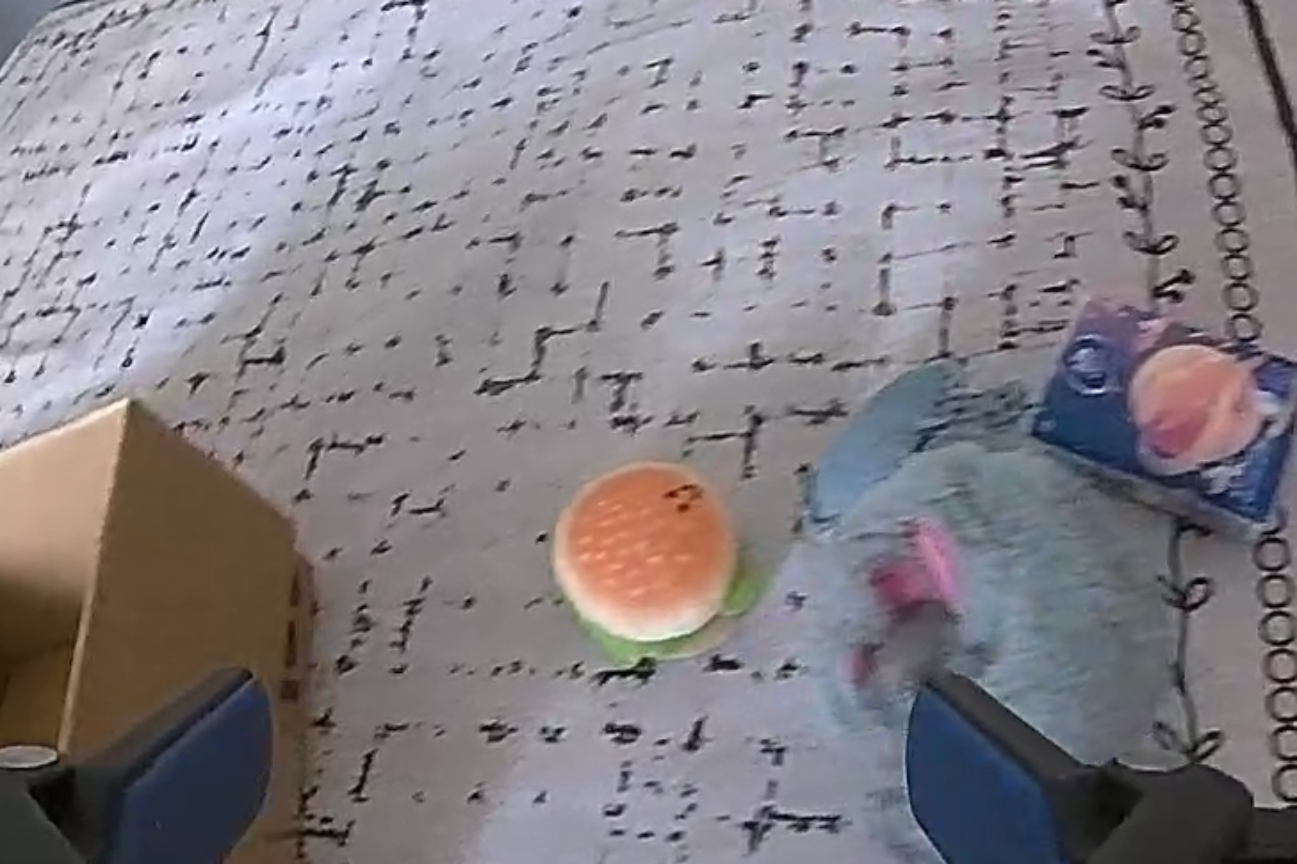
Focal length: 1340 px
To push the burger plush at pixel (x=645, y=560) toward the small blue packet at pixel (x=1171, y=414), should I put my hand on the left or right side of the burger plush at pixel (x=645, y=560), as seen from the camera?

left

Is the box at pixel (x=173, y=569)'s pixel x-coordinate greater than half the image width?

no

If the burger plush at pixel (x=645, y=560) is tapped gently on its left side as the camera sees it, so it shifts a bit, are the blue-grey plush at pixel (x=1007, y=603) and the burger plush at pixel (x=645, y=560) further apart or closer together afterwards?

closer together

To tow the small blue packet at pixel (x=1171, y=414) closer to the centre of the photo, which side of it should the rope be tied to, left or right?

left

